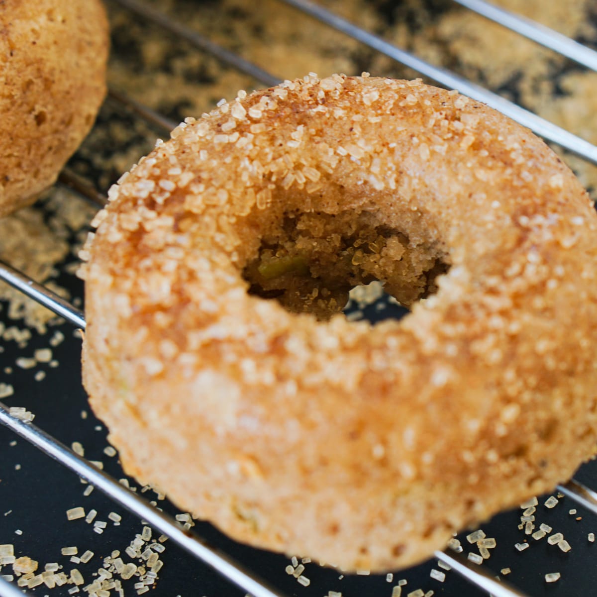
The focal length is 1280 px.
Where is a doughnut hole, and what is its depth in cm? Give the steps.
Position in the image: (340, 261)
Edges: (245, 266), (445, 261)
Apparent size = √((445 - 245)² + (266 - 261)²) = 200 px
True size ≈ 2.7 cm
Distance from the camera = focal length × true size / apparent size = 1280 × 2.7 / 200 = 17.3 cm
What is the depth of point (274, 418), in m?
0.14
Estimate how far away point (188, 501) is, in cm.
15.4
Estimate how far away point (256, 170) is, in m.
0.16
